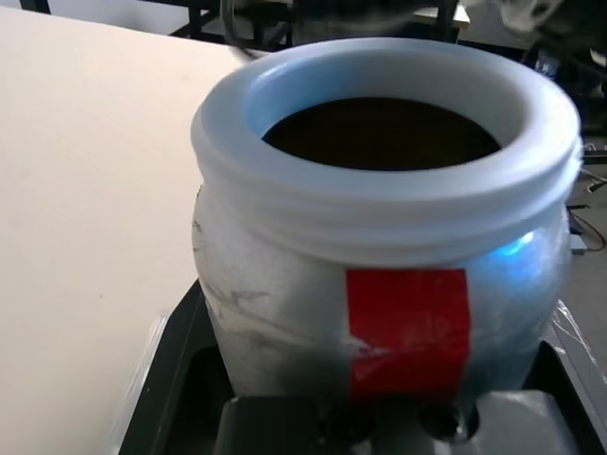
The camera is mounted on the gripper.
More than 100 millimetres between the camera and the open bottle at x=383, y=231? no
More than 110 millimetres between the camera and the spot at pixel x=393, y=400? no
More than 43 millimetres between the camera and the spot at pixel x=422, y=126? yes
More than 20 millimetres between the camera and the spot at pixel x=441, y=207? yes
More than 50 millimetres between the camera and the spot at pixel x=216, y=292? yes
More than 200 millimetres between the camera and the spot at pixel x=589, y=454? no
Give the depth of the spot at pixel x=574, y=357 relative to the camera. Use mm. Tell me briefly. About 76 millimetres.
